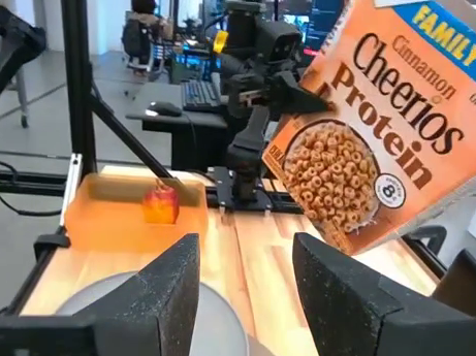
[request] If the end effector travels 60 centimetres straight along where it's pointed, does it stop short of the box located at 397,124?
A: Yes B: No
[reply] B
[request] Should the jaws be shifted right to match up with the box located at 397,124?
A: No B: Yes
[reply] B
